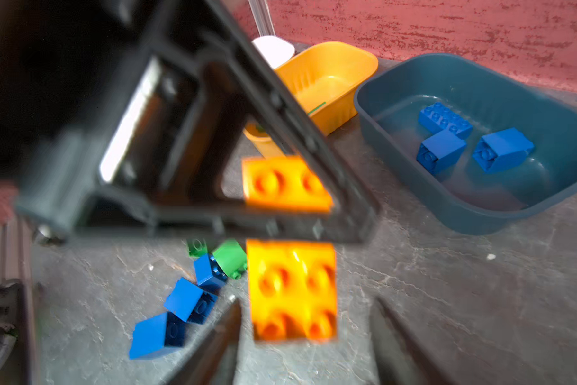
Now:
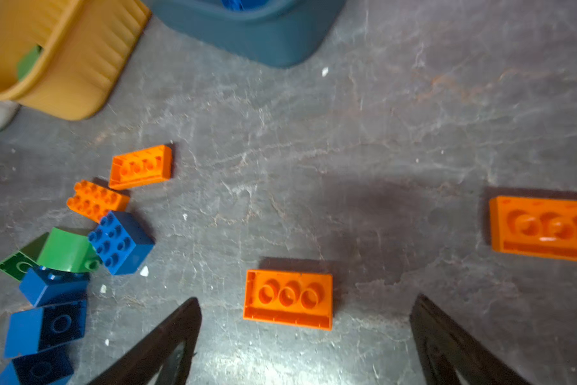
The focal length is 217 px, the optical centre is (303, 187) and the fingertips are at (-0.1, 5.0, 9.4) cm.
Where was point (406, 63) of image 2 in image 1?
out of view
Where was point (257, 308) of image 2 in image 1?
out of view
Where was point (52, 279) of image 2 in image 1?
[215, 271]
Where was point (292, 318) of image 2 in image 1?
out of view
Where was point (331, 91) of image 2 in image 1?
[492, 278]
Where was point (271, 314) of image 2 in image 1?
out of view
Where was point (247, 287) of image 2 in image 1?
out of view
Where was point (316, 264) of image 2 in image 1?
out of view
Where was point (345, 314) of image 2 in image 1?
out of view
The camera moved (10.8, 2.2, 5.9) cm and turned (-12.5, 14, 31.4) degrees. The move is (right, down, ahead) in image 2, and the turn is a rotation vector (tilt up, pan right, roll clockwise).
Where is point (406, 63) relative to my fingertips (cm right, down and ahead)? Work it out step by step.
Match in image 1: out of view, so can't triangulate
Depth by eye: about 18.6 cm
Right of the camera: about 8.8 cm
Down from the camera: about -9.9 cm
Offset = (right, down, depth) - fingertips = (8.8, -9.9, 18.6) - (-0.1, 5.0, 9.4) = (8.9, -14.9, 9.2) cm
Would closing now pinch that exact spot? no
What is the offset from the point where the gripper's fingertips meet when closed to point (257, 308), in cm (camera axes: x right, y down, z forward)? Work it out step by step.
Match in image 1: out of view, so can't triangulate
Depth by eye: about 16.1 cm
Right of the camera: about -3.4 cm
Down from the camera: about 8.4 cm
Offset = (right, down, depth) - fingertips = (-3.4, 8.4, 16.1) - (-0.1, 5.0, 9.4) = (-3.3, 3.4, 6.7) cm
Would closing now pinch that exact spot? no
